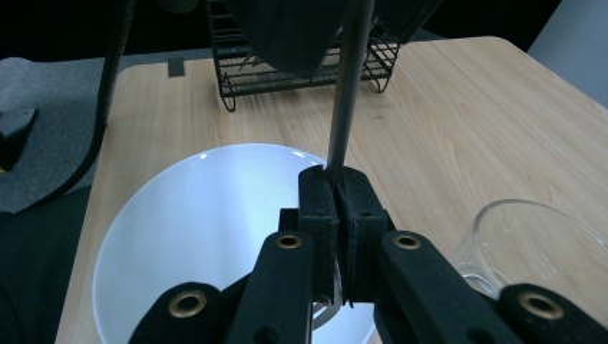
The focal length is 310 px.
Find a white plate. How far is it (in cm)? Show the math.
Pixel: (195, 222)
Endpoints: (93, 285), (319, 159)
Size in pixels = √((319 − 93)² + (285 − 159)²) = 259 px
Physical size ≈ 19.1 cm
Depth = focal length × physical size ÷ size in pixels = 310 × 19.1 ÷ 259 = 22.9 cm
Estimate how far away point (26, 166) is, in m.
1.105
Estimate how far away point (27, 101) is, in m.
1.351
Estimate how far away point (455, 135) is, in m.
0.350
